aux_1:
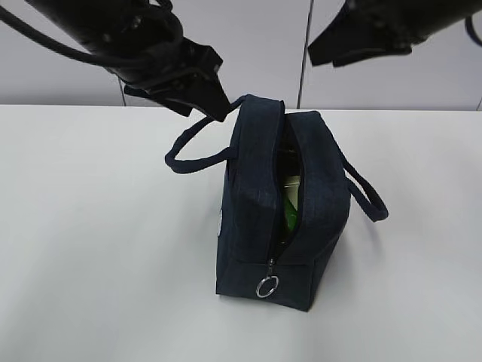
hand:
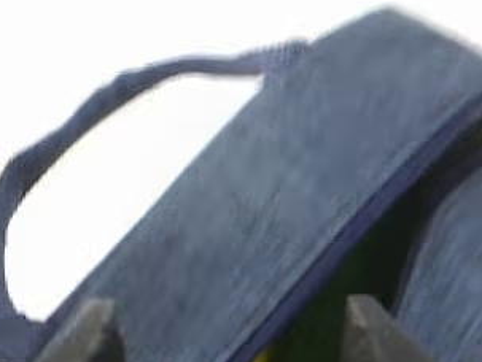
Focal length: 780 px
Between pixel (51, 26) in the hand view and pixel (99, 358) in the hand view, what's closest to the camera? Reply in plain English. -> Pixel (51, 26) in the hand view and pixel (99, 358) in the hand view differ in depth, and the closer of them is pixel (99, 358) in the hand view.
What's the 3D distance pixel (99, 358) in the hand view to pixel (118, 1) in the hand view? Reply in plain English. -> The distance from pixel (99, 358) in the hand view to pixel (118, 1) in the hand view is 17.0 in.
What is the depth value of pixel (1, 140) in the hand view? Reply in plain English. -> Measured from the camera, pixel (1, 140) in the hand view is 19.7 in away.
